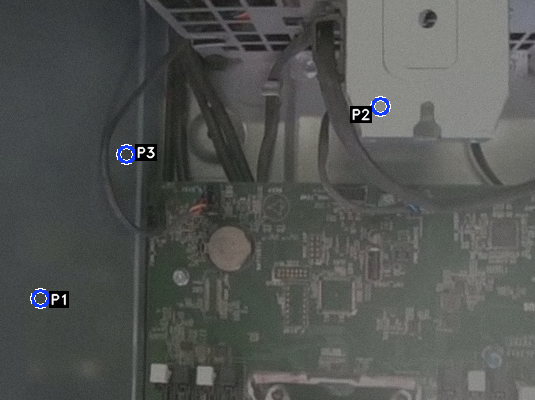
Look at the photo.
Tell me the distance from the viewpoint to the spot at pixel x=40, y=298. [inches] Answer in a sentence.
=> Measured from the camera, the spot at pixel x=40, y=298 is 6.9 inches away.
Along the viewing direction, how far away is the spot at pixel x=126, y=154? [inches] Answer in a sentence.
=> The picture puts the spot at pixel x=126, y=154 at a depth of 9.2 inches.
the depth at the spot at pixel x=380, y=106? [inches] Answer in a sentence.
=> The spot at pixel x=380, y=106 appears at a camera distance of 6.1 inches.
